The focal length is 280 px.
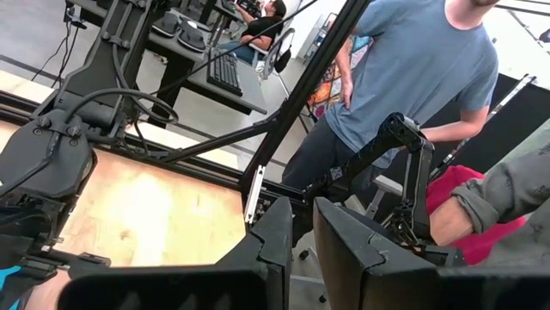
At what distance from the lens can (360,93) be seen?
1.032 metres

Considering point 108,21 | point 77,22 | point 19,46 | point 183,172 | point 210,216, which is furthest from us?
point 19,46

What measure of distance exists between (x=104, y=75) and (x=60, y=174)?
138mm

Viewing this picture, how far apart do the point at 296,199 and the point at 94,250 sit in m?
0.563

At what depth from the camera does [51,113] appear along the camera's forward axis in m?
0.253

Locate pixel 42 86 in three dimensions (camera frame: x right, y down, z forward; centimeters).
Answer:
(-58.8, -17.8, 69.1)

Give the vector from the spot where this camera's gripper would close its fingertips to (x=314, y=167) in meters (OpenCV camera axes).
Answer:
(0.142, 0.021, 1.039)

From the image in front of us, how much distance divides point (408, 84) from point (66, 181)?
1.000 m

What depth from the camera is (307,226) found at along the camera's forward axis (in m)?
0.918

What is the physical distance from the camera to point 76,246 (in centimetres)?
45.0

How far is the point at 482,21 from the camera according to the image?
85.8cm

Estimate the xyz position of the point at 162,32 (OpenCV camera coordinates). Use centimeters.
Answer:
(-41.7, -45.7, 100.9)

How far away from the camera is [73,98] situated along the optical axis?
0.986ft

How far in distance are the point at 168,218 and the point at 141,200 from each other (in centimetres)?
7.0

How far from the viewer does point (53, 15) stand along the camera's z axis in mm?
2711

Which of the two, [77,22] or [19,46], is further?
[19,46]

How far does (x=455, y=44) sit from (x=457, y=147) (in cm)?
146.0

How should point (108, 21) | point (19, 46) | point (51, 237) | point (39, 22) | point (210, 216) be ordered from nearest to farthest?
point (51, 237)
point (108, 21)
point (210, 216)
point (19, 46)
point (39, 22)

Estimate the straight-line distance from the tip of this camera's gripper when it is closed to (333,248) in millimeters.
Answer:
32

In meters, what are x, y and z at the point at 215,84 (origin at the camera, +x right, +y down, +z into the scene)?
(-0.250, -0.293, 1.122)

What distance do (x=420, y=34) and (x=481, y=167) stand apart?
164.7 cm

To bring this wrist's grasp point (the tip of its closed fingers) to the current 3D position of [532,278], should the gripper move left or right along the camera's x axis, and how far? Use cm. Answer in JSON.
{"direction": "right", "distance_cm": 2.3}

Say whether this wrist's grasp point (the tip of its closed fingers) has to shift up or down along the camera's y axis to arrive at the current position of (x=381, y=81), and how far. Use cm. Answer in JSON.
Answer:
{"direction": "up", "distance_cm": 28.8}

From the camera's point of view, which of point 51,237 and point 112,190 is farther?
point 112,190

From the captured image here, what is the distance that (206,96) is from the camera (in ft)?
3.691

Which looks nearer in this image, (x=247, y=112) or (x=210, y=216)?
(x=210, y=216)

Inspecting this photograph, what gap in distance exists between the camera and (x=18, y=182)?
22.6 centimetres
